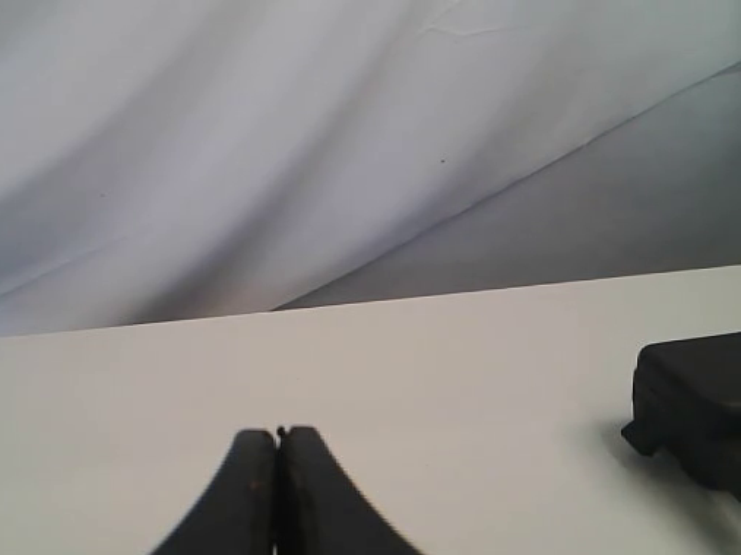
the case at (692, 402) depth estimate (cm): 40
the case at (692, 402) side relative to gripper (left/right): right
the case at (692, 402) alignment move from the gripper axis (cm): 23 to the right, 11 down
